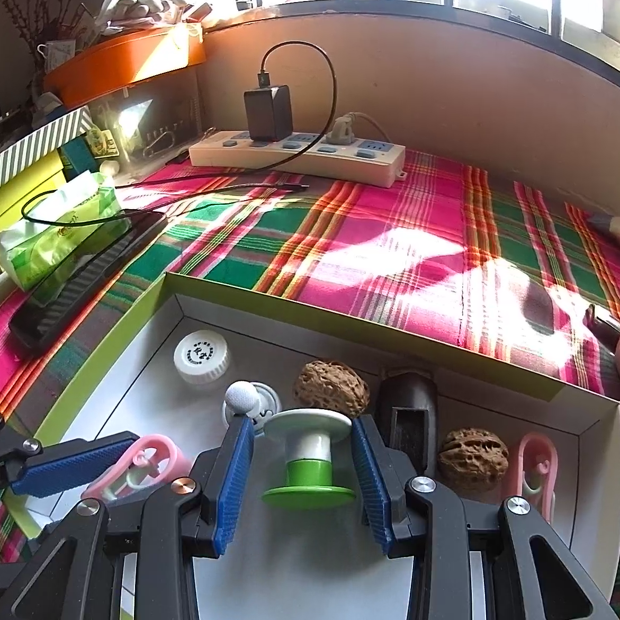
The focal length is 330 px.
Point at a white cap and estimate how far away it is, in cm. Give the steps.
Position in the image: (202, 357)
Edges: (174, 366), (228, 348)
Apparent size = √((228 − 174)² + (366 − 348)²) = 57 px
Physical size ≈ 2.7 cm
Depth = focal length × physical size / apparent size = 330 × 2.7 / 57 = 15.6 cm
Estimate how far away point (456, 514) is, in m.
0.064
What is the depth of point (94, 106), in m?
0.296
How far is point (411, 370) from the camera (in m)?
0.131
